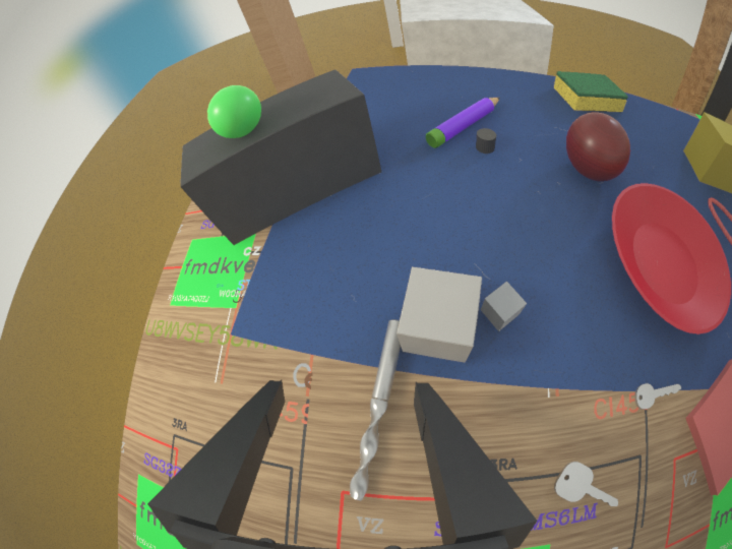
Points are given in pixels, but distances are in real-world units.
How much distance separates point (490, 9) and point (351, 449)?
5.376 ft

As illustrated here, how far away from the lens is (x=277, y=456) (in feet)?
0.625

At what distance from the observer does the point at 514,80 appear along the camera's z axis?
34.3cm

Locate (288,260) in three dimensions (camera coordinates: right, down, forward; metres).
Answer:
(-0.067, -0.012, 0.267)

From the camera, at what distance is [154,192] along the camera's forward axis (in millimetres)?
1807

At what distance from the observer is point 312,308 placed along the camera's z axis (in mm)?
240

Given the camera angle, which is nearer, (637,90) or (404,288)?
(404,288)

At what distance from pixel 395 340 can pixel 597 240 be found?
19.3 cm

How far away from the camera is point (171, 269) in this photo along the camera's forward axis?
295mm

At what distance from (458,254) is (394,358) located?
0.096 metres

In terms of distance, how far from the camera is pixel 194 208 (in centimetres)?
33.3

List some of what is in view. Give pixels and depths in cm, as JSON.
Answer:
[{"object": "ball", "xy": [234, 112], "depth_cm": 18.9}, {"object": "box", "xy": [283, 158], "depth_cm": 23.6}, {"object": "cap", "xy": [485, 140], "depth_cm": 26.9}, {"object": "key", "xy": [580, 484], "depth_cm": 13.8}, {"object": "cube", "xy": [439, 314], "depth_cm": 17.4}]

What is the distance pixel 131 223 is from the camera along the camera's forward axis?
1.713m

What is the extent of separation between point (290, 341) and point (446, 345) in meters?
0.120

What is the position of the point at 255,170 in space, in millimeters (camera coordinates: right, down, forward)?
(-89, -84, 234)

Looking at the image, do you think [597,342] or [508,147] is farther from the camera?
[508,147]

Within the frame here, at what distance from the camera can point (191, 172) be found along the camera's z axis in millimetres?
216
